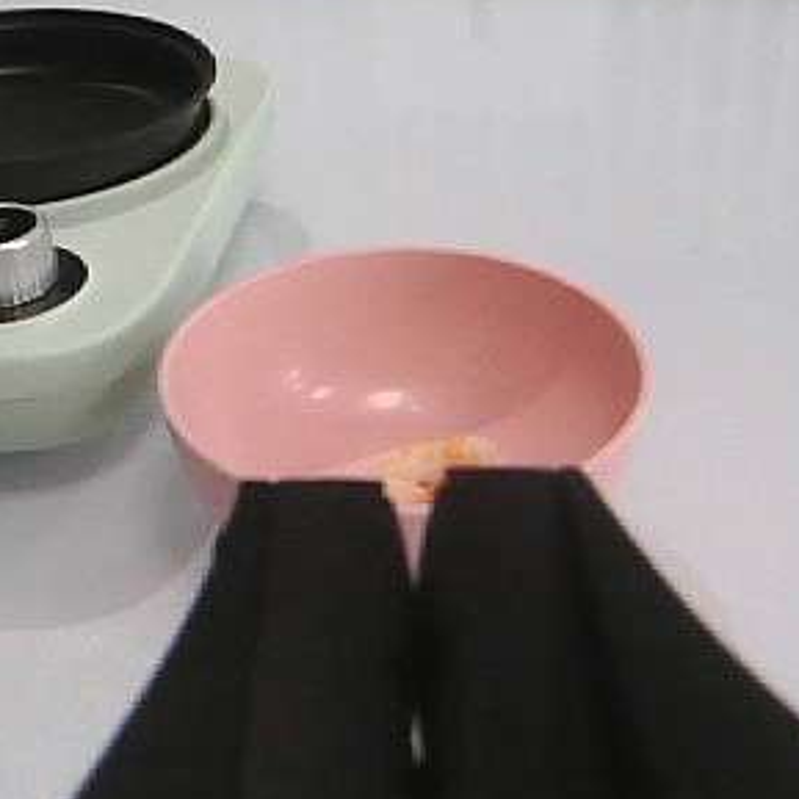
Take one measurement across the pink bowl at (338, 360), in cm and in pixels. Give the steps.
True size ~ 13.0 cm
Edges: (162, 390), (642, 358)
Apparent size = sqrt((642 - 162)**2 + (390 - 358)**2) = 481 px
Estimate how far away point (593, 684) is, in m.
0.087
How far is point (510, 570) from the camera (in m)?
0.099
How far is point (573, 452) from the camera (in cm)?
38.1
